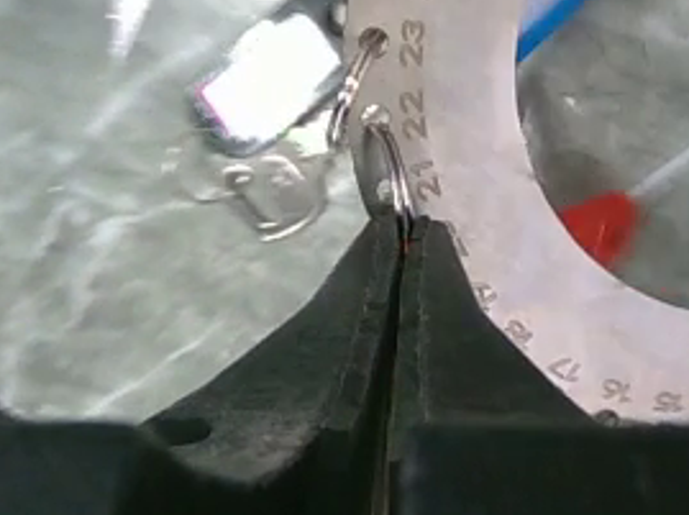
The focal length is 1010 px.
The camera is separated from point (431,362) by 9.4 cm.
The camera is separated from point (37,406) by 27.5 cm.
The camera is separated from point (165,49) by 22.6 cm.
